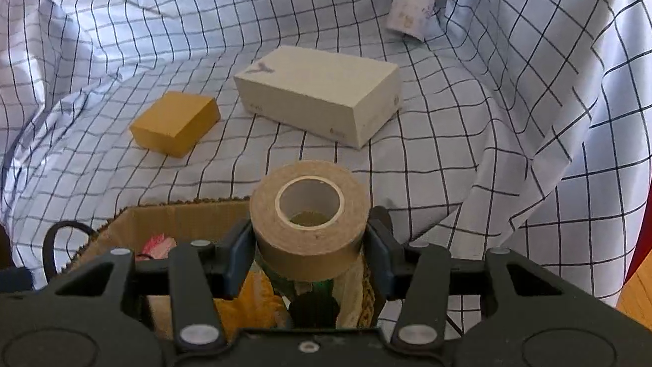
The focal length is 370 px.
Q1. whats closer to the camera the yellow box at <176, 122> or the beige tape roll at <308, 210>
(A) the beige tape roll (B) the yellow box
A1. (A)

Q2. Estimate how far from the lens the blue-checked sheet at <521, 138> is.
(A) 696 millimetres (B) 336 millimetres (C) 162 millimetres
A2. (B)

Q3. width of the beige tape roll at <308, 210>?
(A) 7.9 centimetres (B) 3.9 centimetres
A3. (B)

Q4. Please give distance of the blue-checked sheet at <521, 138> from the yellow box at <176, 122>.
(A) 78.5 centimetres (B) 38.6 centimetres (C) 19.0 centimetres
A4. (B)

